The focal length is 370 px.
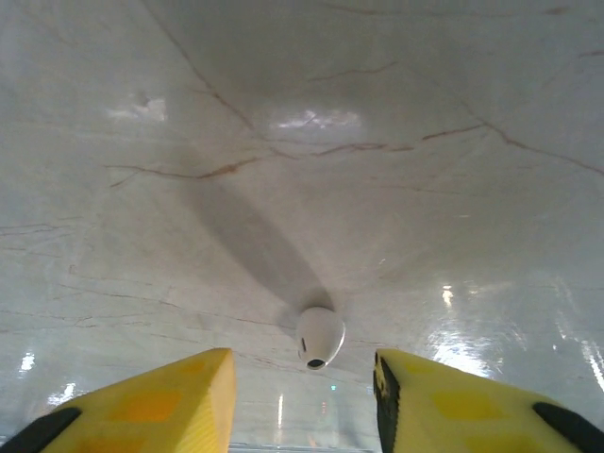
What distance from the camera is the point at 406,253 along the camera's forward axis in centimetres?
8.7

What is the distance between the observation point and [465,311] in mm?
107

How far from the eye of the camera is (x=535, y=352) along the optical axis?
0.126 meters

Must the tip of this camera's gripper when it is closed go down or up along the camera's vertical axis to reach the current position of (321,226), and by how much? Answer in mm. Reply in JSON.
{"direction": "up", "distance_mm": 35}

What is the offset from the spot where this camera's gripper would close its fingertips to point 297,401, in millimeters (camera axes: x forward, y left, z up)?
(82, 1, -47)

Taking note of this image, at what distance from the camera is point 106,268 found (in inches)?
3.78

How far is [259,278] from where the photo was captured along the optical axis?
3.83 inches

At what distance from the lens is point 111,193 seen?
0.076m

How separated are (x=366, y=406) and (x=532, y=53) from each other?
16.7 cm

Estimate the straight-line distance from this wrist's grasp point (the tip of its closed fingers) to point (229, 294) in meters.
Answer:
0.028

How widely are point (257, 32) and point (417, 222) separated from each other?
0.161ft

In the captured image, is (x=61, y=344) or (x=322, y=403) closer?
(x=61, y=344)

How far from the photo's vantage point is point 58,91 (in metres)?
0.059

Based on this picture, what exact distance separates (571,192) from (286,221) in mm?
57

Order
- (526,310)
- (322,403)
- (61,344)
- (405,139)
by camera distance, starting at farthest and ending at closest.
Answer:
1. (322,403)
2. (61,344)
3. (526,310)
4. (405,139)

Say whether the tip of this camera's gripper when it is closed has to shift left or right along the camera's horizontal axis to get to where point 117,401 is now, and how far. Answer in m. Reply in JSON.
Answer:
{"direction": "left", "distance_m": 0.034}

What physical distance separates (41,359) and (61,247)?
0.279 feet

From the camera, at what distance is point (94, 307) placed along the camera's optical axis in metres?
0.112

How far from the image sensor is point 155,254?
0.298ft

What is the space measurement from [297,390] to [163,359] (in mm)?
59

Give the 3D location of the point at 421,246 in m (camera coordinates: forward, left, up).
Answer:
(0.085, -0.029, -0.004)

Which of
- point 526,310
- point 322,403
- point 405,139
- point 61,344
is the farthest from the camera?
point 322,403

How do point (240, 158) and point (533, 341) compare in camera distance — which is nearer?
point (240, 158)

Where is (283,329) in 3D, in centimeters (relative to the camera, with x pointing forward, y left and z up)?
(11.9, 0.4, -3.3)

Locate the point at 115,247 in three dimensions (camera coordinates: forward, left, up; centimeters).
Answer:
(8.9, 4.4, -0.5)

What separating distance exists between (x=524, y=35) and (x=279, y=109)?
3.6 cm
